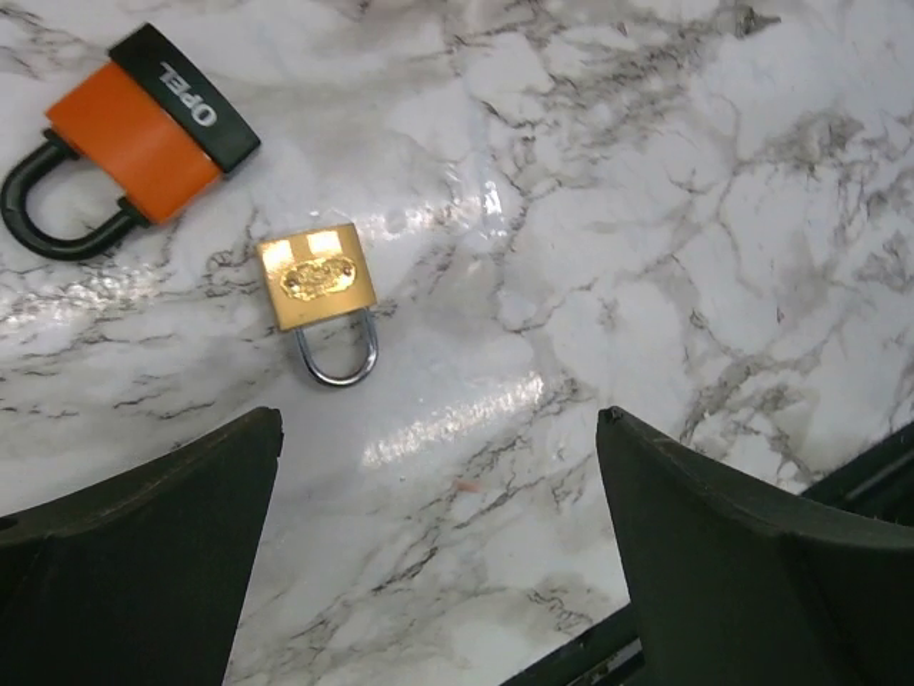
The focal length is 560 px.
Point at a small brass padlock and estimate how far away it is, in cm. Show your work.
Position in the image: (319, 279)
Opposite edges: (305, 233), (348, 384)
Apparent size = √((348 - 305)² + (384 - 233)²) = 157 px
Actual size ≈ 5.6 cm
Distance = focal length × actual size / apparent size = 560 × 5.6 / 157 = 20.0 cm
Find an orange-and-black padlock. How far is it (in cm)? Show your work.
Position in the image: (147, 117)
Opposite edges: (28, 247), (205, 79)
Apparent size = √((205 - 28)² + (247 - 79)²) = 244 px
Actual size ≈ 7.2 cm
Distance = focal length × actual size / apparent size = 560 × 7.2 / 244 = 16.5 cm
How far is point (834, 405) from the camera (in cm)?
35.2
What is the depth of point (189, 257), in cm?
18.8
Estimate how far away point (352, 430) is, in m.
0.214
